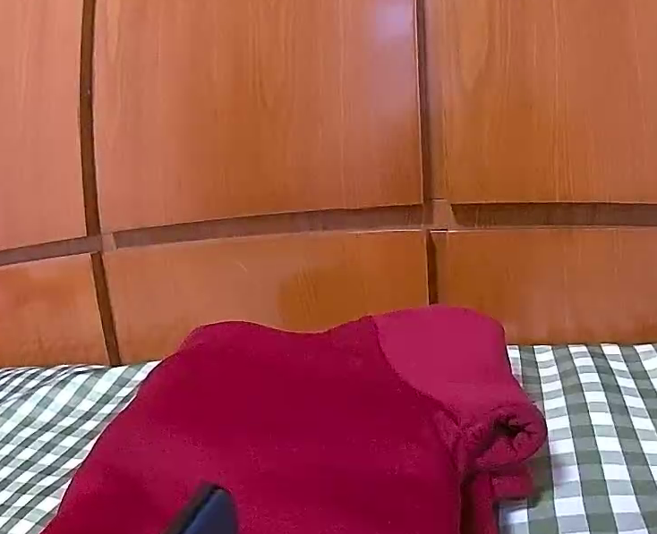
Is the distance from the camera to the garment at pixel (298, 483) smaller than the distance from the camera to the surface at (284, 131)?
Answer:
yep
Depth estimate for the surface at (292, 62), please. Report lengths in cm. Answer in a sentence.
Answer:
The surface at (292, 62) has a depth from the camera of 48.7 cm.
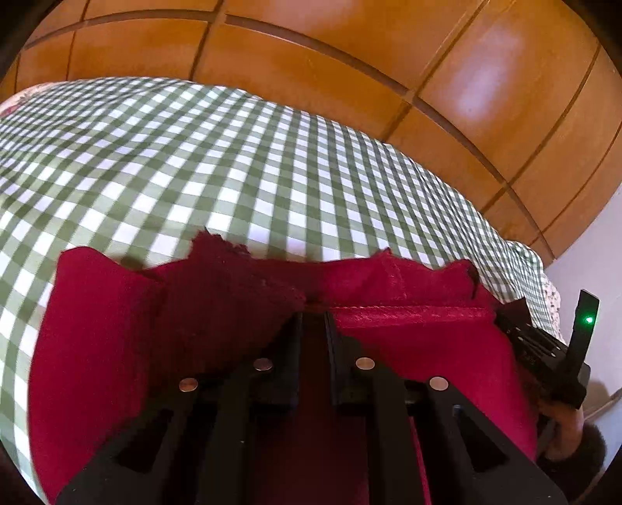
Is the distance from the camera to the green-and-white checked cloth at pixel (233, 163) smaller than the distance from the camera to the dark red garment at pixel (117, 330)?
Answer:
nope
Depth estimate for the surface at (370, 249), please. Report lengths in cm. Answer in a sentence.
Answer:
The surface at (370, 249) has a depth from the camera of 21.8 cm.
